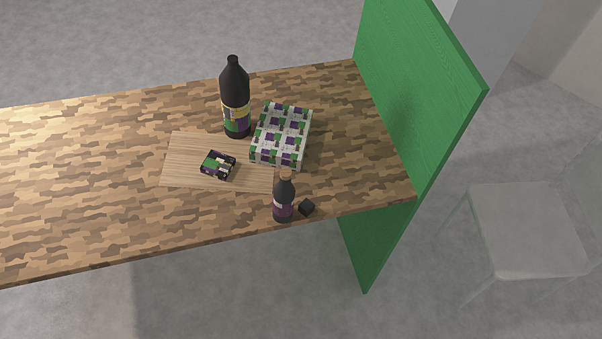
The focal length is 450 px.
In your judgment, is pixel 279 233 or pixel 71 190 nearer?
pixel 71 190

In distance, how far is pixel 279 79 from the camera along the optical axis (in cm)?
163.8

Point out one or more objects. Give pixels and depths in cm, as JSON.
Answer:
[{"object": "box", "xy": [281, 136], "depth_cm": 141.8}, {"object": "bottle", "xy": [235, 99], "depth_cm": 131.7}, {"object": "cube", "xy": [306, 207], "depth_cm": 131.9}]

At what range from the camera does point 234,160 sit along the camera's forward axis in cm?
139.9

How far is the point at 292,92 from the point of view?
1608 millimetres

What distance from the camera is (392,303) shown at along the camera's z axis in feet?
7.116

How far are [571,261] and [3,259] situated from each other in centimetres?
200.2

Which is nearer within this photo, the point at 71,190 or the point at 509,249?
the point at 71,190

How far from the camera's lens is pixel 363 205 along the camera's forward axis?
4.516 ft

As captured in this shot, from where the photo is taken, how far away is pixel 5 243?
1.231 m

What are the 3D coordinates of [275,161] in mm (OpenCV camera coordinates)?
(-78, -24, 1401)

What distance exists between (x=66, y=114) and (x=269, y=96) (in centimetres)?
67.1

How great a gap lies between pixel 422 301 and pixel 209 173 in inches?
52.62

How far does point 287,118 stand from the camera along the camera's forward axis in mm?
1460

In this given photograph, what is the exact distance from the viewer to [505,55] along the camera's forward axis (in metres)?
2.636

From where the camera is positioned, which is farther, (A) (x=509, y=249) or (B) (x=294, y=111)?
(A) (x=509, y=249)

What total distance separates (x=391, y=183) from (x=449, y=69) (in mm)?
434

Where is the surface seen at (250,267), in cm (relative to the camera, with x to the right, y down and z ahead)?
(-24.4, 47.7, 221.8)
